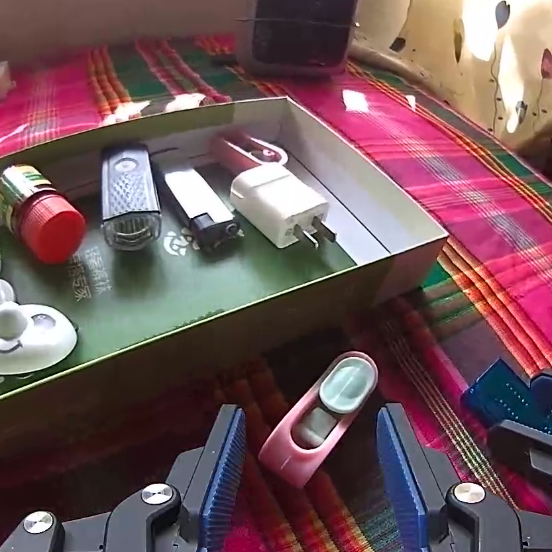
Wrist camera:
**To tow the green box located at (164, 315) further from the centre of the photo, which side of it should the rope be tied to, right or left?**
left

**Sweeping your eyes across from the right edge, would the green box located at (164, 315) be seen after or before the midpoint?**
after

